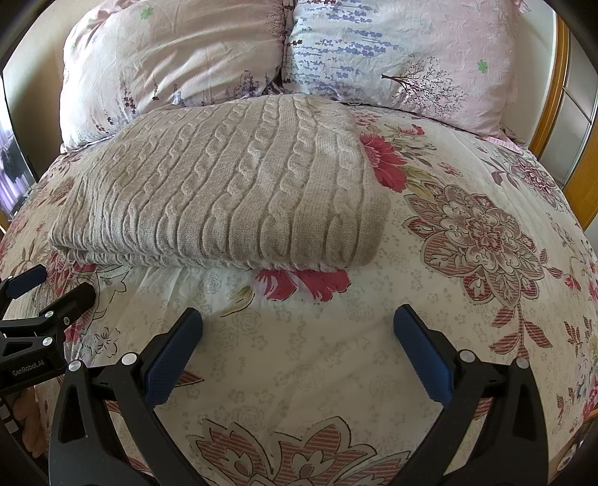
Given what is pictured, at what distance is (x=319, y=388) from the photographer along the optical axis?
0.286ft

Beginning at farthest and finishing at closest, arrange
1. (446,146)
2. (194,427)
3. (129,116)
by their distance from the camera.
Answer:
(129,116) → (446,146) → (194,427)

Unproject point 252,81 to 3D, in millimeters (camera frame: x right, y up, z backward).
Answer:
(-65, 228, -261)

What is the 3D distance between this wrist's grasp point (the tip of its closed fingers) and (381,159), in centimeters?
15.9

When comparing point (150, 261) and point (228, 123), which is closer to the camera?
point (150, 261)

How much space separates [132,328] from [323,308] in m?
0.109

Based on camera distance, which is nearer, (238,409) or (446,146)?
(238,409)

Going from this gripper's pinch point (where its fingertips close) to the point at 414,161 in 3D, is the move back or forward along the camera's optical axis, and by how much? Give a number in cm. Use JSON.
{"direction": "forward", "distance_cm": 7.5}

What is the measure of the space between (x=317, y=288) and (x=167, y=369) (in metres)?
0.082

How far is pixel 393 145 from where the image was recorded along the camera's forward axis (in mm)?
224

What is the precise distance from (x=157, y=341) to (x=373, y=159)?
21.4cm

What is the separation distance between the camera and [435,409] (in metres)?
0.073

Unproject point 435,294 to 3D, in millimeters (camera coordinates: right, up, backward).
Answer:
(79, -30, -114)

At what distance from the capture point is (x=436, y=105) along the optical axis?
25.9 cm

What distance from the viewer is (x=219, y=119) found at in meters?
0.155

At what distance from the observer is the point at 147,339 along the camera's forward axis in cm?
9.6

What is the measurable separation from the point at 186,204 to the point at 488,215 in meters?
0.237

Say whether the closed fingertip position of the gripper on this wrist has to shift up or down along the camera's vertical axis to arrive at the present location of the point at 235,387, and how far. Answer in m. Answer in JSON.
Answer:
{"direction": "down", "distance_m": 0.028}

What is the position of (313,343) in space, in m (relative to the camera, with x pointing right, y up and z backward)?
(0.007, -0.047, -0.100)

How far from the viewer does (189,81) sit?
241 millimetres

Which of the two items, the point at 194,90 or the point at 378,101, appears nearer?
the point at 194,90

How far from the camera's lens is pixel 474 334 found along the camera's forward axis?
97 mm

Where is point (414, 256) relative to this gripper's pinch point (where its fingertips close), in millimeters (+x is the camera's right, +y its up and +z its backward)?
(71, 28, -2)

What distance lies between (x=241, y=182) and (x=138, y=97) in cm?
32.4

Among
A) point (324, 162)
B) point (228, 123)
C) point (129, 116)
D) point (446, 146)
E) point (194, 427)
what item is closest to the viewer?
point (194, 427)

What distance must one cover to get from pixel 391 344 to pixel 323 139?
12.4 centimetres

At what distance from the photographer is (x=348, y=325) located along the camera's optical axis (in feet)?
0.346
